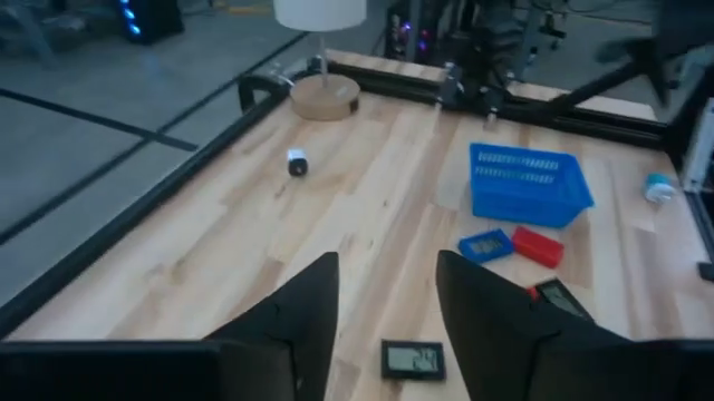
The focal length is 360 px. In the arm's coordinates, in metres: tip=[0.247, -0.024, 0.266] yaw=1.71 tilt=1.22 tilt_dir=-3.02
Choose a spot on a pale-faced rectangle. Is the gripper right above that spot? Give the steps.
Pale-faced rectangle: pixel (412, 359)
Where the gripper would land: below the picture
Offset right in the picture ≈ 0.053 m
Offset up in the picture ≈ 0.105 m
Picture right, in the arm's axes = (cos(yaw), sin(yaw)) = (cos(1.71), sin(1.71)) = (-0.139, 0.990)
Picture up, in the arm's axes = (-sin(yaw), cos(yaw)) = (-0.990, -0.139)
Move = offset right · picture right + offset up · picture up = 0.053 · (-0.139, 0.990) + 0.105 · (-0.990, -0.139) = (-0.111, 0.038) m
Goal = tip + move = (0.247, -0.024) + (-0.111, 0.038) = (0.136, 0.014) m
Length of the move = √((-0.111)² + 0.038²) = 0.117 m
Lined up (within 0.02 m)? 0.117 ≥ 0.02, so no
